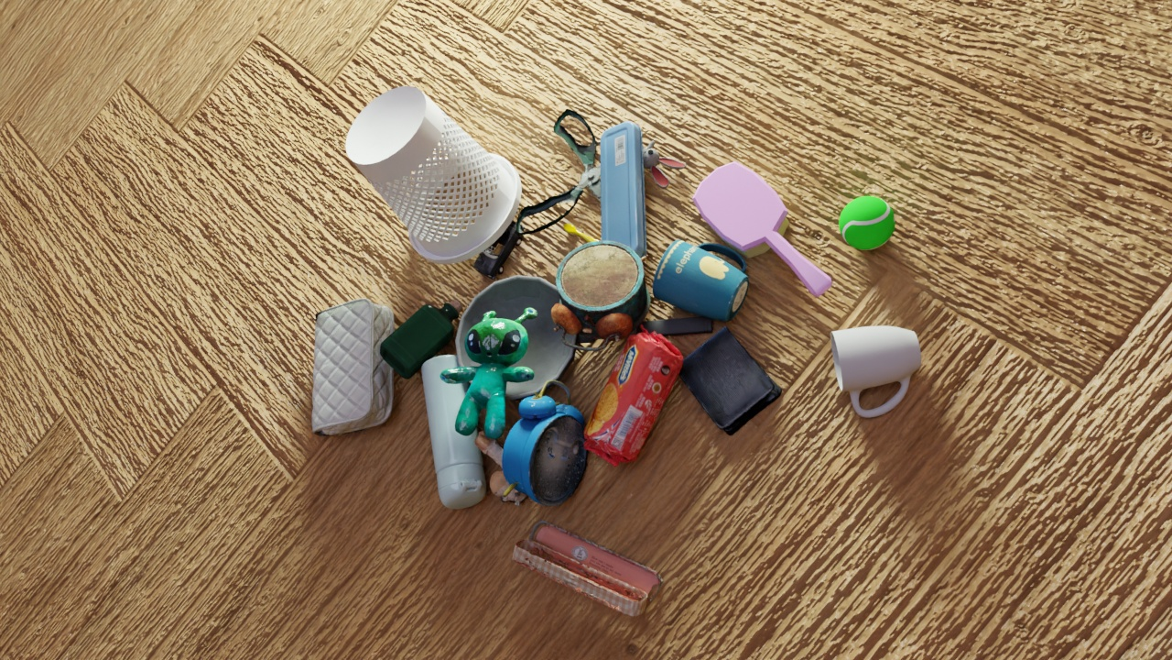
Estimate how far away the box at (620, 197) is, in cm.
117.2
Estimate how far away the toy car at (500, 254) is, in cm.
124.0
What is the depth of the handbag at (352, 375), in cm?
125.6
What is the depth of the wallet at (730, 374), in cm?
105.4
